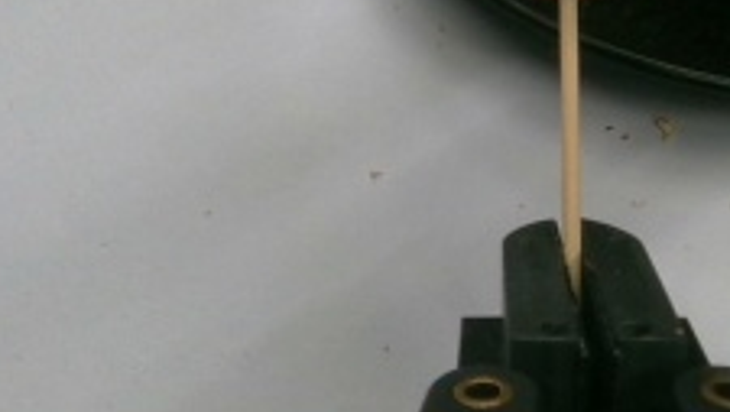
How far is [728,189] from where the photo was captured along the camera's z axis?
154 millimetres

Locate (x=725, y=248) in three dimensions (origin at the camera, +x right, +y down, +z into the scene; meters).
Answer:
(0.080, 0.009, 0.145)

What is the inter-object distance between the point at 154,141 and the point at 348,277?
0.06 meters

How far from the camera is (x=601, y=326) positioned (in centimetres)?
7.6

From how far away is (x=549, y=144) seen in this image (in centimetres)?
16.5

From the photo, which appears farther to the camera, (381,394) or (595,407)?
(381,394)

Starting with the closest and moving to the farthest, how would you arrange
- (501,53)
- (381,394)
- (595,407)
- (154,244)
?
(595,407), (381,394), (154,244), (501,53)

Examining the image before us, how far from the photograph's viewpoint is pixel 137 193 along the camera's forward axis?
0.548ft

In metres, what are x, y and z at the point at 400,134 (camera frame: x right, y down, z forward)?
(0.009, -0.017, 0.170)

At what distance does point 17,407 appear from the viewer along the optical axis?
0.464 ft

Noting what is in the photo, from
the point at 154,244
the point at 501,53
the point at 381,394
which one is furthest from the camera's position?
the point at 501,53

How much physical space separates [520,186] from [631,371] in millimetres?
92

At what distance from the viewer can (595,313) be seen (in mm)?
80

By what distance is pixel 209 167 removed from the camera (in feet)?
0.56

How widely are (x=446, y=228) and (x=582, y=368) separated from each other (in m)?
0.08

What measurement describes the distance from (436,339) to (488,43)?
8.5 centimetres

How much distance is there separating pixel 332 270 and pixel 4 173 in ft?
0.26

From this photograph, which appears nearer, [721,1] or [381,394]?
[381,394]

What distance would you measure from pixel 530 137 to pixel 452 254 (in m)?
0.04

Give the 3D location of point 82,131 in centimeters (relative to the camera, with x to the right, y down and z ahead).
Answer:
(-6.4, -1.7, 17.9)

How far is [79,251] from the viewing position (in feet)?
0.52

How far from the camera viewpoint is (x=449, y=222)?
0.510 ft

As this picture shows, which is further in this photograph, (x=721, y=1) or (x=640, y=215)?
(x=721, y=1)
